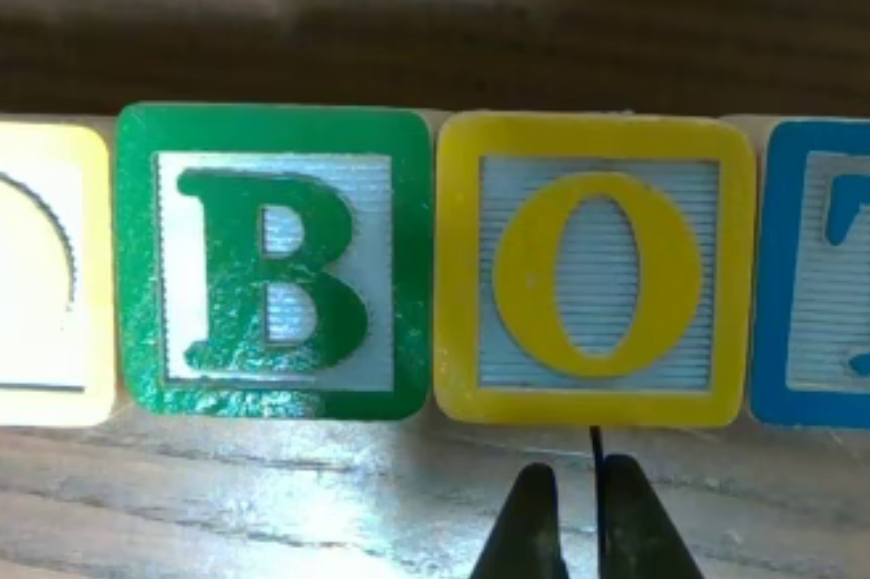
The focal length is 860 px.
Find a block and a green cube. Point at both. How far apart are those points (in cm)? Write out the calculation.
Block: pixel (596, 202), depth ≈ 7.9 cm
Green cube: pixel (271, 194), depth ≈ 7.9 cm
Offset in the image plane ≈ 3.0 cm
Depth offset = 7.9 - 7.9 = 0.0 cm
Distance = √(offset in the image plane² + depth offset²) = √(3.0² + 0.0²) = 3.0 cm
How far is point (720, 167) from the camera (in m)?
0.08
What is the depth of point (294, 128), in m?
0.08
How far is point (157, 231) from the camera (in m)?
0.08
